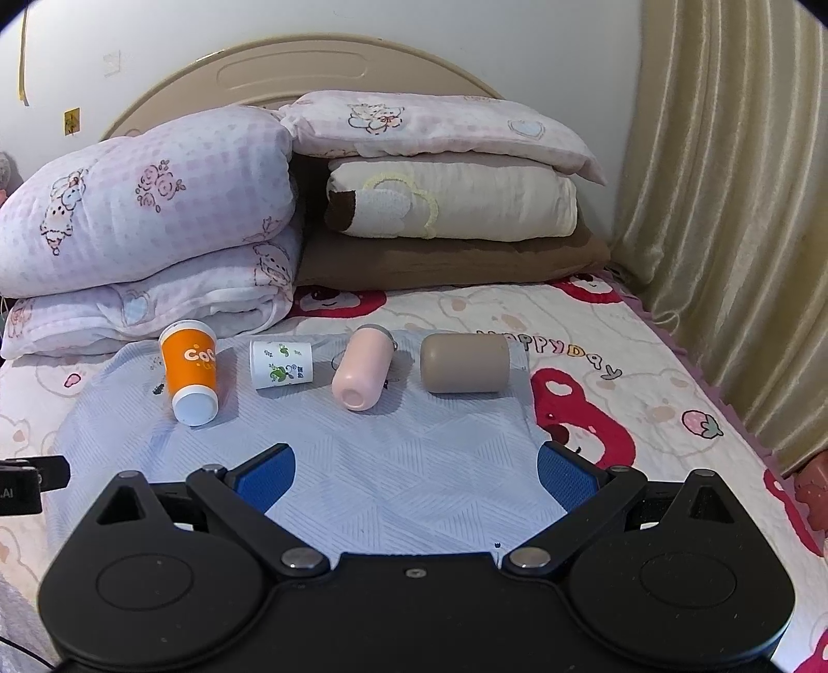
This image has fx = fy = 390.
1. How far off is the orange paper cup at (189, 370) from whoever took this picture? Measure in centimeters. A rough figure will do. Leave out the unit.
42
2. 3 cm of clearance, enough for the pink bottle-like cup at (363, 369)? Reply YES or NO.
NO
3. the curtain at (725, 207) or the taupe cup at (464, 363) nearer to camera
taupe cup
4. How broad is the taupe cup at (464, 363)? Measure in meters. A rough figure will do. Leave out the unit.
0.08
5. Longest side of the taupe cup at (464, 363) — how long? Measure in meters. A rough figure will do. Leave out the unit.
0.11
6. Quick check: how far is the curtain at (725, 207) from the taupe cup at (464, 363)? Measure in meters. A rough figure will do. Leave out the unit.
0.90
